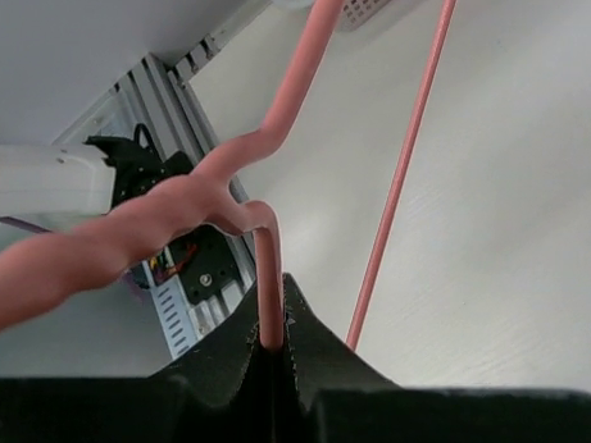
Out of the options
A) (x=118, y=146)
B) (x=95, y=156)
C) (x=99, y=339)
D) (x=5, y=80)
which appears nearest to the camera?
(x=95, y=156)

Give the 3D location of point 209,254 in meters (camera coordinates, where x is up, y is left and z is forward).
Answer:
(-0.037, 0.097, 0.567)

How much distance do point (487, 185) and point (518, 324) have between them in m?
0.12

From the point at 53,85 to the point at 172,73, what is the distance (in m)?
0.17

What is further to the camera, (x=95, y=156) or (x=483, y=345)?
(x=95, y=156)

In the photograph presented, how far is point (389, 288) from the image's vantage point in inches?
18.23

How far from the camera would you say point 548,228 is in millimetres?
411

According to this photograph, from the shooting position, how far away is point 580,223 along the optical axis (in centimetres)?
40.0

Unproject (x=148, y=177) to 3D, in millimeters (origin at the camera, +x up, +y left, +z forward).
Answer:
(44, 146, 495)

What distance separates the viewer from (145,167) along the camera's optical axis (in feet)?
1.61

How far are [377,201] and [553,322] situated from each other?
0.18 meters

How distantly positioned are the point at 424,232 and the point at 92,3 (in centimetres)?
53.2

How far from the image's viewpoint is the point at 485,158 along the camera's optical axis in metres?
0.45

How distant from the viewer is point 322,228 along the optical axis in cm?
51.6

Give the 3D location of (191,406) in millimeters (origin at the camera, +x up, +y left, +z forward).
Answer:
(-13, 7, 35)

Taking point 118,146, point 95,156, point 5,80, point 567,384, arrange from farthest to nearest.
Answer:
point 5,80 > point 118,146 > point 95,156 > point 567,384

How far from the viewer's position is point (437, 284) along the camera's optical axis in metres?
0.44

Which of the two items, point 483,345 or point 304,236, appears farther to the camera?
point 304,236

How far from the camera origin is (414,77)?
51.3cm

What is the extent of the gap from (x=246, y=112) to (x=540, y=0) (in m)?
0.33

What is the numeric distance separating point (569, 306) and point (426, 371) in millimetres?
124

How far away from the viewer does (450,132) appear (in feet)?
1.56
